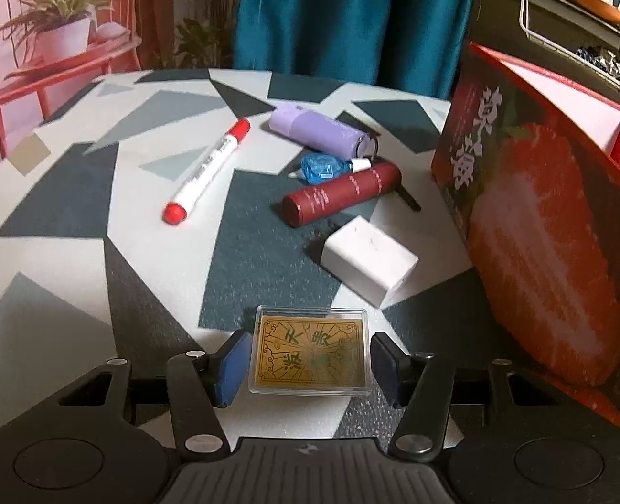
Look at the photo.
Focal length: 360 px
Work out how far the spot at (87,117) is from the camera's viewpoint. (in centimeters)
33.1 centimeters
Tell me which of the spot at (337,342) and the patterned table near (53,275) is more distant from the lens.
The patterned table near (53,275)
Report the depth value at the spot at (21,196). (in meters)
0.232 meters
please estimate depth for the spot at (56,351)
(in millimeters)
154 millimeters
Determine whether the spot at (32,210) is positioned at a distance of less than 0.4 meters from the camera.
Yes
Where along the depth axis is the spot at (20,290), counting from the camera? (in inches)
6.8 inches
